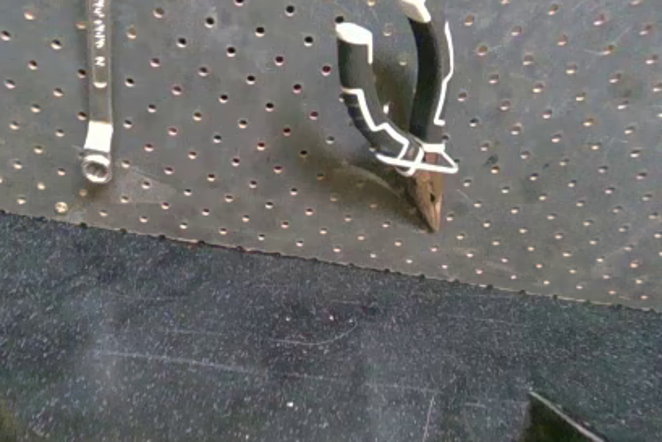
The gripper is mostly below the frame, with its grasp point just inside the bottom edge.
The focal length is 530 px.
<question>Should the jaws be shifted right to match up with the pegboard located at column 623, row 136?</question>
<answer>Yes</answer>
<question>How far in the gripper's pointing direction does the pegboard located at column 623, row 136 lie beyond the fingertips, in cm? Round it.</question>
<answer>About 24 centimeters.</answer>
